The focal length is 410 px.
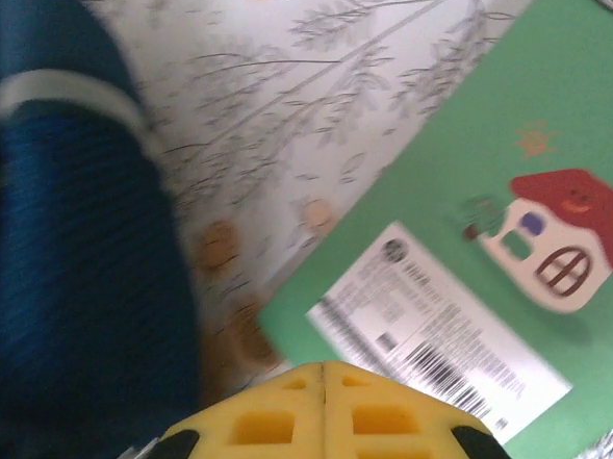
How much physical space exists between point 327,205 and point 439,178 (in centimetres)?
4.2

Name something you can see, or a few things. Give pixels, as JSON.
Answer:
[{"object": "green book", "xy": [525, 134]}]

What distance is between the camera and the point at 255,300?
15.6 centimetres

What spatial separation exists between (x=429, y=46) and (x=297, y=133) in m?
0.06

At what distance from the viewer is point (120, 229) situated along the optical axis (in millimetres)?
103

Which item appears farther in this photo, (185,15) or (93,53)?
(185,15)

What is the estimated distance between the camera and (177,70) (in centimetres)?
17.7

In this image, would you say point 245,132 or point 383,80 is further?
point 245,132

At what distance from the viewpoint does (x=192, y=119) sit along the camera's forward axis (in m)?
0.17

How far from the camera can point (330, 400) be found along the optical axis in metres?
0.07

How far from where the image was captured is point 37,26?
0.359 ft

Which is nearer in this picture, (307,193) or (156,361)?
(156,361)

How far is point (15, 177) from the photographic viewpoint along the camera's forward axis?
0.09m

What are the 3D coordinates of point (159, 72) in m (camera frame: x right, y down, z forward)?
(-0.065, -0.070, 0.181)

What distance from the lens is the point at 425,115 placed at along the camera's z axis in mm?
134

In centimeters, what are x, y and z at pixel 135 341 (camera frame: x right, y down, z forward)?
(-4.4, 2.9, 10.6)

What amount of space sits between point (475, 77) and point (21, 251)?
0.410ft

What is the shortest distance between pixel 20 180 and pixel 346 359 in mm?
100
